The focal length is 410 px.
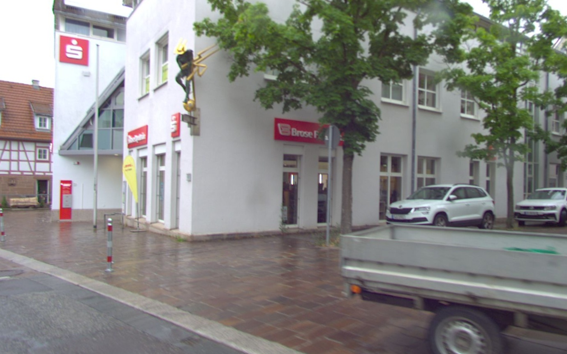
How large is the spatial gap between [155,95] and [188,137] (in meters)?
3.74

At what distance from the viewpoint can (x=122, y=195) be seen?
21.0 meters

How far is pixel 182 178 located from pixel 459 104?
1233cm

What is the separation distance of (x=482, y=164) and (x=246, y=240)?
491 inches

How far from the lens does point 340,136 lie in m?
9.67

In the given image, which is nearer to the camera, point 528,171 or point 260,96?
point 260,96

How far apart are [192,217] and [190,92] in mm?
3190

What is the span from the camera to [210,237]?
11308 millimetres

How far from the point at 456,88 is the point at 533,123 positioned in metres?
3.11

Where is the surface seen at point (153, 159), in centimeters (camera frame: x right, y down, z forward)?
(-449, -59, 1437)

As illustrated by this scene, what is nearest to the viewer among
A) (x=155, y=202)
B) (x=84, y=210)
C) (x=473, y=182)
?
(x=155, y=202)

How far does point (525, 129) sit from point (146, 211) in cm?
1409

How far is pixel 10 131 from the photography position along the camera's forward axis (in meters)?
34.5

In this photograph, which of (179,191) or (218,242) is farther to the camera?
(179,191)

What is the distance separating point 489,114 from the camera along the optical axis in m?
17.4

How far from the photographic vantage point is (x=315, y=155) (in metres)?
13.3

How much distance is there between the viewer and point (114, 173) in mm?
20857

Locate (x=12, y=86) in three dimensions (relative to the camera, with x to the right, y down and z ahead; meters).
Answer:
(-24.10, -7.82, 37.65)

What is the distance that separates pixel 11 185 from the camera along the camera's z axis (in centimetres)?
3398

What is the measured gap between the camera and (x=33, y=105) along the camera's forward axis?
37.4 m

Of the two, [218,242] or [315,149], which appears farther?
[315,149]

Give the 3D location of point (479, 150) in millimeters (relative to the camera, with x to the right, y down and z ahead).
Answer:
(7578, -1002, 15545)

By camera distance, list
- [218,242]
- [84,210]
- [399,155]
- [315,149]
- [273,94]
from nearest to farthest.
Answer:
[273,94] < [218,242] < [315,149] < [399,155] < [84,210]
